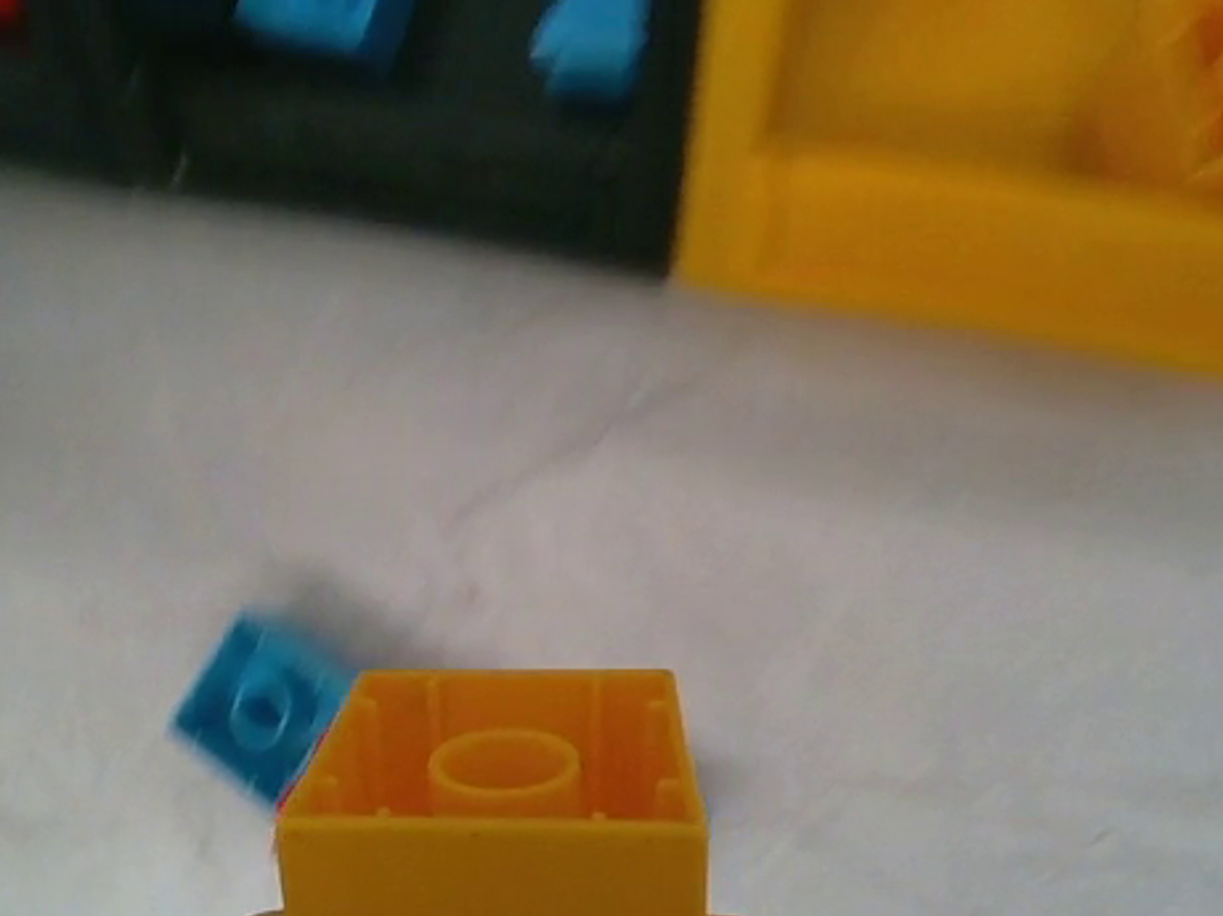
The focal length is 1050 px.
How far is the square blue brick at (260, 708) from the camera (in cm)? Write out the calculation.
Physical size: about 3.3 cm
Edges: (223, 766), (305, 639)
Size in the image = sqrt((305 - 223)^2 + (766 - 639)^2) = 151 px
Depth = focal length * physical size / size in the image = 1050 * 3.3 / 151 = 22.9 cm
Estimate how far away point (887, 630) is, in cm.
21.7
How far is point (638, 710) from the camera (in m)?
0.100
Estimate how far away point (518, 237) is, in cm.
20.4
